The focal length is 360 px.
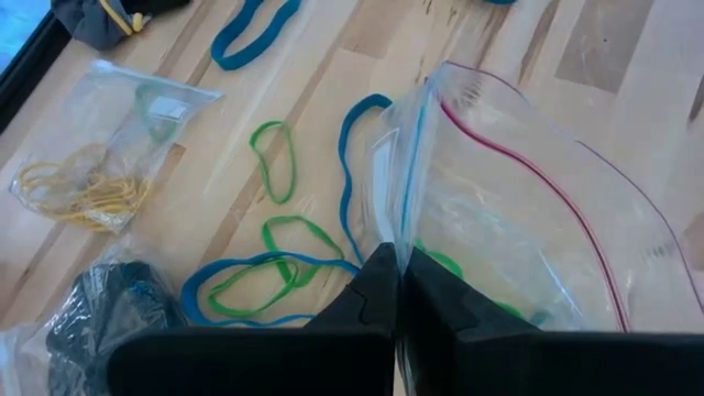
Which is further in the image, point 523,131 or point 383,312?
point 523,131

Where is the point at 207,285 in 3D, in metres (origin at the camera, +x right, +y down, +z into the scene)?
(-0.116, 0.066, 0.277)

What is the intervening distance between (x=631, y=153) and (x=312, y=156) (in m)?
0.23

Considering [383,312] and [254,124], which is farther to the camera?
[254,124]

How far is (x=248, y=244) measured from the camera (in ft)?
0.92

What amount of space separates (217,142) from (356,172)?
0.13 metres

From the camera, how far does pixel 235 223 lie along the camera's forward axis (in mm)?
287

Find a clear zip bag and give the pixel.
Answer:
[517,242]

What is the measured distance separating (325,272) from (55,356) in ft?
0.62

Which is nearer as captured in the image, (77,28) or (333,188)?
(333,188)

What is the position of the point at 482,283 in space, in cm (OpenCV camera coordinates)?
(8.4, 5.4, 23.4)

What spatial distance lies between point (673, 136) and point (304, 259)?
26.7 centimetres

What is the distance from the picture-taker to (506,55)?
0.28 m

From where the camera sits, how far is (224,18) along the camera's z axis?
0.36 m

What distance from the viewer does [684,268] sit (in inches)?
8.37

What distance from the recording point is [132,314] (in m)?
0.23

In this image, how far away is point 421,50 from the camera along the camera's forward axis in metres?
0.30

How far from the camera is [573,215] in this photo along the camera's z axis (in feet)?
0.77
